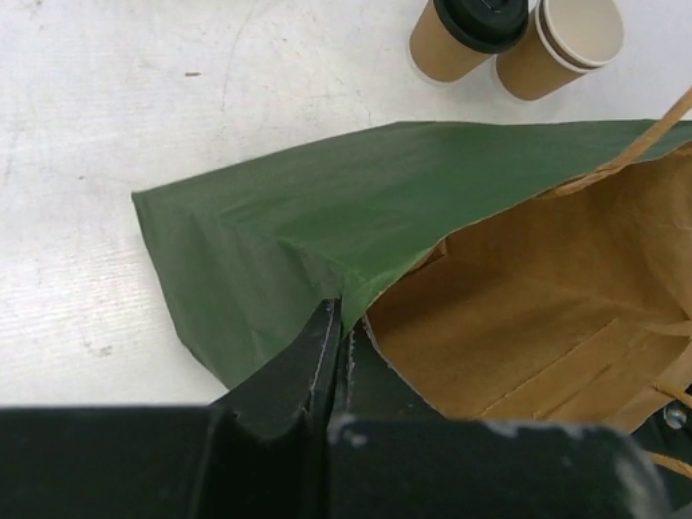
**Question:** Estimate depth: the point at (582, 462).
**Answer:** The depth is 3.1 cm.

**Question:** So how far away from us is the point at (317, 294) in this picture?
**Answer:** 15.2 cm.

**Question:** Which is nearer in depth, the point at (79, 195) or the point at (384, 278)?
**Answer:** It looks like the point at (384, 278) is nearer.

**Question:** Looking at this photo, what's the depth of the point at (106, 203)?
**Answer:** It's about 39.9 cm away.

